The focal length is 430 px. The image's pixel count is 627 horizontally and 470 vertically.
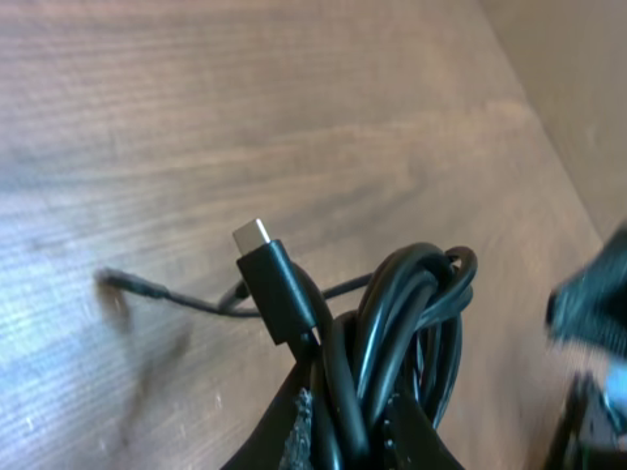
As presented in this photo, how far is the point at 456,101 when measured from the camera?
56.1cm

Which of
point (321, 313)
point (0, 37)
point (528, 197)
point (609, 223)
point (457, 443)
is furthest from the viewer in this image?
point (609, 223)

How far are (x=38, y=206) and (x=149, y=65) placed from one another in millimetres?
115

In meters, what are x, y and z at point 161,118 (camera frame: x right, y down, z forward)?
(-0.090, -0.070, 0.263)

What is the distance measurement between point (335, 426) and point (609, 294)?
0.485 ft

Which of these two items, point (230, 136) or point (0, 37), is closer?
point (0, 37)

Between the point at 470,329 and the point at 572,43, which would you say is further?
the point at 572,43

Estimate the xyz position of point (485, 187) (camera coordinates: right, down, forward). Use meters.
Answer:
(0.217, -0.060, 0.519)

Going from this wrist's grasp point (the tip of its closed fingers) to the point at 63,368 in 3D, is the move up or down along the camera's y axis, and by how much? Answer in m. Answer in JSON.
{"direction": "down", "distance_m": 0.023}

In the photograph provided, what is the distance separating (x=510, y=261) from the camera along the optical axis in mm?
490

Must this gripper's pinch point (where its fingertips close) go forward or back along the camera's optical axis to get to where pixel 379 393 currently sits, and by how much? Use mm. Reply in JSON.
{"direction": "back", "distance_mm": 19}

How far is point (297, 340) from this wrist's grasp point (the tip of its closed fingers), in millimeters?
16

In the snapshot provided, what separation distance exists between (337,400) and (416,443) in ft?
0.059

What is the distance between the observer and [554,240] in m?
0.609

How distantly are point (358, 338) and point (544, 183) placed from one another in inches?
27.88

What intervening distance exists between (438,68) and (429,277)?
0.532m

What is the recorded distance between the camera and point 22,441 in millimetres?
172

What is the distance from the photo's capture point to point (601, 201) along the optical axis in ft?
2.555

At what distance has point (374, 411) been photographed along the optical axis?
0.074 meters

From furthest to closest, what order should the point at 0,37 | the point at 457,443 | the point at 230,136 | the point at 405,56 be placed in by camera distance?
1. the point at 405,56
2. the point at 457,443
3. the point at 230,136
4. the point at 0,37

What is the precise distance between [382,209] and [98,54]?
230 millimetres

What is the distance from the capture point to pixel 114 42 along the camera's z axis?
0.262m

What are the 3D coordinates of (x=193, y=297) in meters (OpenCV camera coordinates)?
(-0.063, 0.033, 0.235)

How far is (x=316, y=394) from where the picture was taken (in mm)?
78

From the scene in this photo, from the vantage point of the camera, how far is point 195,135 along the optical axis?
0.897ft

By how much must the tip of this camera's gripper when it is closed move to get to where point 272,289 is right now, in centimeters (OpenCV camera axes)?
(-1.8, -2.1, 0.5)

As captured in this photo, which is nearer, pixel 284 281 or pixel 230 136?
pixel 284 281
